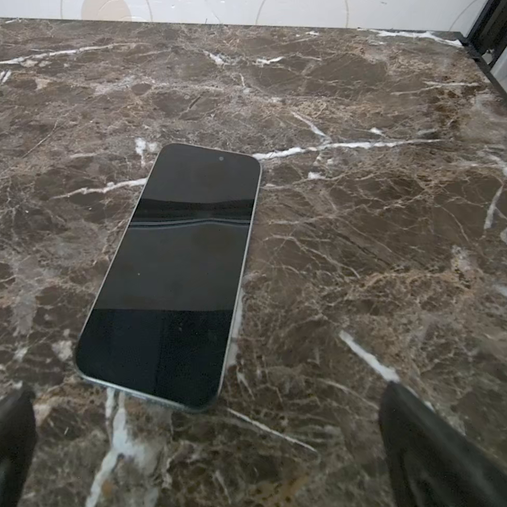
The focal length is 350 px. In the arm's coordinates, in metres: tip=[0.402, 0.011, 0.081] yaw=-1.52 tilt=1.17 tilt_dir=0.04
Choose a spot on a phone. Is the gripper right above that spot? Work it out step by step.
Phone: at (153, 341)
Spot straight below the gripper: (203, 446)
Error right in the image ≈ -0.024 m
Error up in the image ≈ 0.039 m
Image right, in the arm's axes = (cos(yaw), sin(yaw)) = (cos(-1.52), sin(-1.52)) = (0.051, -0.999)
Image up, in the arm's axes = (-sin(yaw), cos(yaw)) = (0.999, 0.051)
Move = error right × image right + error up × image up = -0.024 × (0.051, -0.999) + 0.039 × (0.999, 0.051) = (0.038, 0.026) m
Target = tip + move = (0.402, 0.011) + (0.038, 0.026) = (0.440, 0.037) m
Length of the move = √(0.038² + 0.026²) = 0.046 m
Lined up (within 0.02 m)? 0.046 ≥ 0.02, so no
